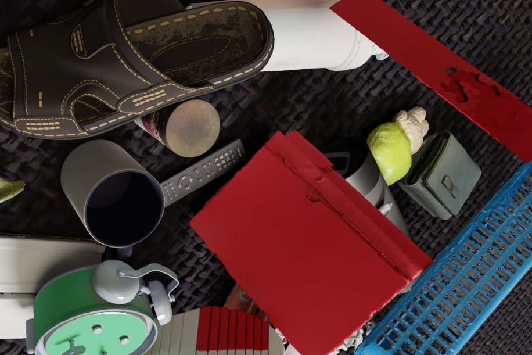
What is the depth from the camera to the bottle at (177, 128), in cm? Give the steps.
Opposite edges: (135, 122), (220, 122)
True size across the view: about 8.5 cm
Size in the image = 220 - 135 = 85 px
Focal length: about 530 px
Distance from the camera = focal length * true size / size in the image = 530 * 8.5 / 85 = 53.0 cm
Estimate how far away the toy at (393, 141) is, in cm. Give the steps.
Opposite edges: (375, 161), (428, 124)
True size across the view: about 8.8 cm
Size in the image = sqrt((428 - 375)^2 + (161 - 124)^2) = 65 px
Distance from the camera = focal length * true size / size in the image = 530 * 8.8 / 65 = 71.8 cm
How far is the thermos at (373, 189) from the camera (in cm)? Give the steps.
Opposite edges: (340, 138), (408, 237)
True size across the view: about 16.2 cm
Size in the image = sqrt((408 - 340)^2 + (237 - 138)^2) = 120 px
Distance from the camera = focal length * true size / size in the image = 530 * 16.2 / 120 = 71.5 cm
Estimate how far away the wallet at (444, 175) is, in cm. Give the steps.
Opposite edges: (461, 144), (417, 203)
True size across the view: about 10.8 cm
Size in the image = sqrt((461 - 417)^2 + (203 - 144)^2) = 74 px
Distance from the camera = focal length * true size / size in the image = 530 * 10.8 / 74 = 77.4 cm
